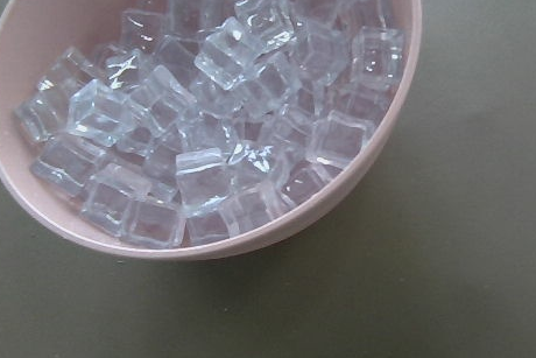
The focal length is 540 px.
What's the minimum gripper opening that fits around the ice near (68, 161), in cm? 2.6
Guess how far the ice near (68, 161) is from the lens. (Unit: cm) 24.8
